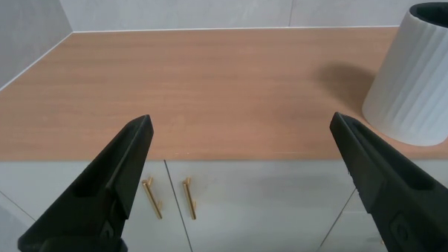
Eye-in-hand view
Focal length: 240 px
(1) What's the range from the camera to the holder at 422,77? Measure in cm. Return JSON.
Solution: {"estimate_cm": 34.4}
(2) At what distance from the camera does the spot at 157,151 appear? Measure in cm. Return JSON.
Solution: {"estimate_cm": 41.6}
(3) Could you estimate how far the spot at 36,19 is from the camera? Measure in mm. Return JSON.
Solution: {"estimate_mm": 709}
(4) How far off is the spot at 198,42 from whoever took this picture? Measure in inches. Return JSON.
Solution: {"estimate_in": 30.2}
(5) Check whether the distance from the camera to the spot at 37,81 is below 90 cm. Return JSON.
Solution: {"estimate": true}
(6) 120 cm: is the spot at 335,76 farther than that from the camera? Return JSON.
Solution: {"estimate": false}
